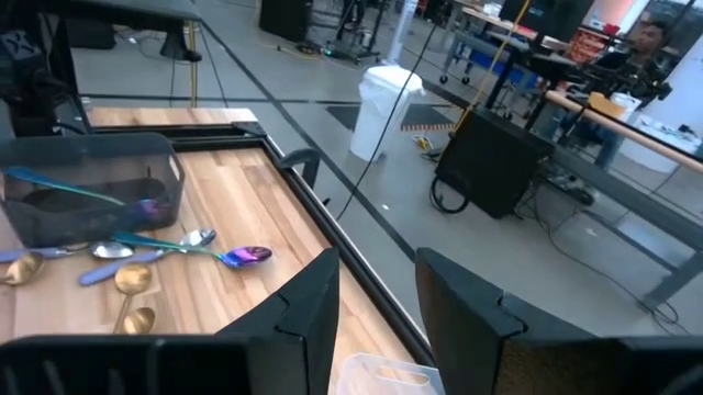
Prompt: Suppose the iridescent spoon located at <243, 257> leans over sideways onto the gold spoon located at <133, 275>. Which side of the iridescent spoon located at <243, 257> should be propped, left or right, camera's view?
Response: left

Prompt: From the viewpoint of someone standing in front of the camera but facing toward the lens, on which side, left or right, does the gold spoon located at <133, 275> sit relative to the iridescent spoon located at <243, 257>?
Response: right

